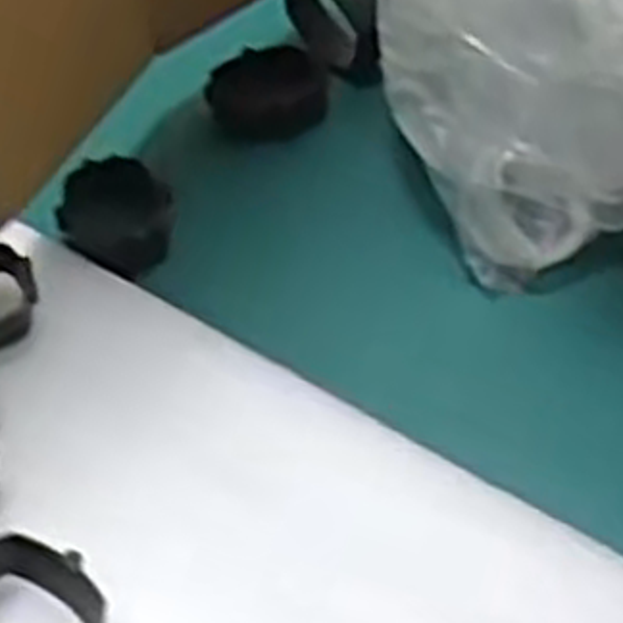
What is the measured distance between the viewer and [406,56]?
1.773 feet

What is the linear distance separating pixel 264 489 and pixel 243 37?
0.229 meters

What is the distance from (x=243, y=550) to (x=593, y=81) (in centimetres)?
20.4

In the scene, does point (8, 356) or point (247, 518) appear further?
point (8, 356)

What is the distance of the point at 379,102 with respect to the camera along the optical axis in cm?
58.4

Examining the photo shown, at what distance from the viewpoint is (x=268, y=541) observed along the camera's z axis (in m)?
0.440

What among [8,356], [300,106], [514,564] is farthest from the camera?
[300,106]

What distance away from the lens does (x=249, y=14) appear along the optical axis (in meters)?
0.604

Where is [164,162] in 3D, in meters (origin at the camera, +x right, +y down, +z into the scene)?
(-0.060, -0.061, 0.586)

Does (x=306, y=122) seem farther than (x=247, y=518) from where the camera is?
Yes

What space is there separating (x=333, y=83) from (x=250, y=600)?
26.2 cm

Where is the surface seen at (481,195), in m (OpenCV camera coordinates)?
(0.062, -0.042, 0.511)

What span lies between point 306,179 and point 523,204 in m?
0.111

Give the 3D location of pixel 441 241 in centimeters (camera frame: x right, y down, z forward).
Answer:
(4.9, -2.7, 53.4)

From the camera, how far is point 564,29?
1.583 ft

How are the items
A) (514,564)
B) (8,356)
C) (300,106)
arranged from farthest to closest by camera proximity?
(300,106) → (8,356) → (514,564)

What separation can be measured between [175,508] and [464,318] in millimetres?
141

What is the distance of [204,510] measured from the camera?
1.466 feet

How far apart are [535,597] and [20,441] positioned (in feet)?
0.572

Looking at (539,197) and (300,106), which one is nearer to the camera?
(539,197)

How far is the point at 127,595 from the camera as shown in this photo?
431 mm

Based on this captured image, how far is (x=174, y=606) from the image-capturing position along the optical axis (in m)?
0.428

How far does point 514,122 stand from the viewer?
1.649 ft
